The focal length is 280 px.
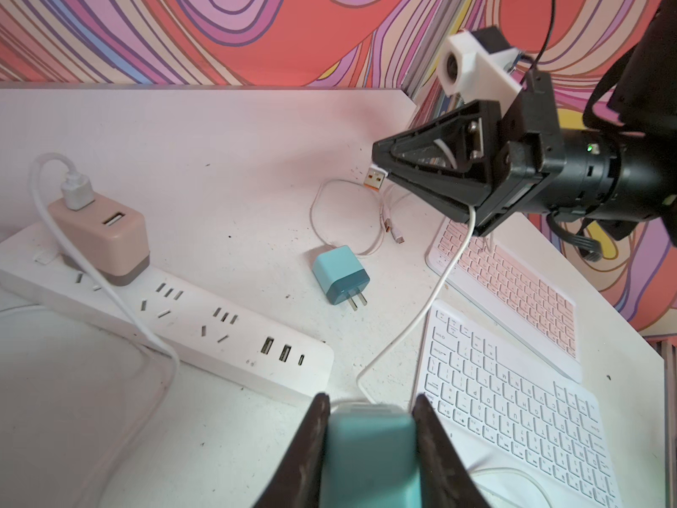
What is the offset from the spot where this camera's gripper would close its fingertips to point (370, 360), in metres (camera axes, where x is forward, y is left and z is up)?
(0.168, -0.021, -0.043)

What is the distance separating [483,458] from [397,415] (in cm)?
23.4

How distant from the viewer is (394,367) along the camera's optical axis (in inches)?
10.52

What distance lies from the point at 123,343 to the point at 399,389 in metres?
0.216

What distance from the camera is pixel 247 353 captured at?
207 millimetres

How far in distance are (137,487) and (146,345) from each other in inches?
3.05

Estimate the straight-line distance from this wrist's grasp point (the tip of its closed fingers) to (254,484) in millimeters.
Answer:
146

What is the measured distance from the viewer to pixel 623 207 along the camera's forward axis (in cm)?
17.3

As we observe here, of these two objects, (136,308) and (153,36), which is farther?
(153,36)

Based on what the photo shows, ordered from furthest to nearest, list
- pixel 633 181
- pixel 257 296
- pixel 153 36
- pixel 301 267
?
pixel 153 36, pixel 301 267, pixel 257 296, pixel 633 181

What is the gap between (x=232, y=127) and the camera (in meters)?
0.372

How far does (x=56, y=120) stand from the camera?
0.962 feet

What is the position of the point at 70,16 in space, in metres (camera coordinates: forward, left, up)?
(0.312, 0.268, 0.225)

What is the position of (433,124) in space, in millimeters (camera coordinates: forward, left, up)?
(198, -70, 88)

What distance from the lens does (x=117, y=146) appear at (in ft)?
0.981

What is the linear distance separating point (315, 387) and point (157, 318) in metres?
0.115

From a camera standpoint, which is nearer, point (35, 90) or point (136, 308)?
point (136, 308)

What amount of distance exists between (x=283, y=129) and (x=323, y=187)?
4.26 inches

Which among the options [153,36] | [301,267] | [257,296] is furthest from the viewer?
[153,36]

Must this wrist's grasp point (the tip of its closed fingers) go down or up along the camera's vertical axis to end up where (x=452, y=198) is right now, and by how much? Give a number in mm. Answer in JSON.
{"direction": "up", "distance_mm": 87}

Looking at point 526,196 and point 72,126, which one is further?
point 72,126

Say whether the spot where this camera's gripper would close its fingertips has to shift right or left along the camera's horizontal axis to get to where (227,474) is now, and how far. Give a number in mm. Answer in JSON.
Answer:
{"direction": "left", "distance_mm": 79}

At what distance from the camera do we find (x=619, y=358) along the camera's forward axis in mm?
390

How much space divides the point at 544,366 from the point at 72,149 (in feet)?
1.783

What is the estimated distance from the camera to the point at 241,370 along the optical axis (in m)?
0.203

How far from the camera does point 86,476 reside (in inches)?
6.81

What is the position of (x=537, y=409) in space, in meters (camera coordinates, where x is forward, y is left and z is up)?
(0.289, -0.216, -0.158)
